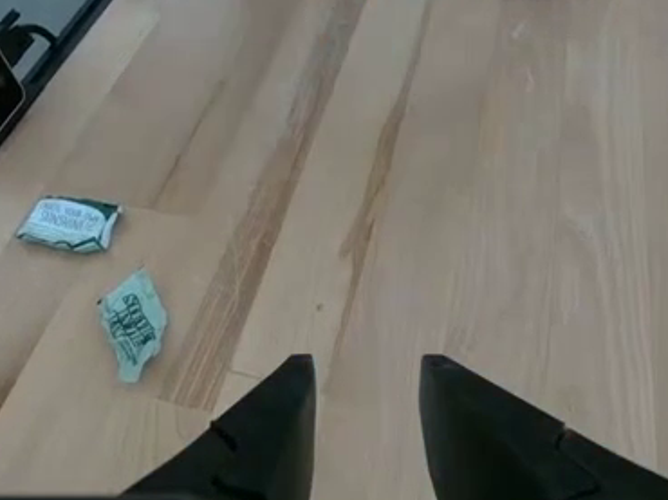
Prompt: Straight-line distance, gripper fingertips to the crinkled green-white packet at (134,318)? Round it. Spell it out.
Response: eight inches

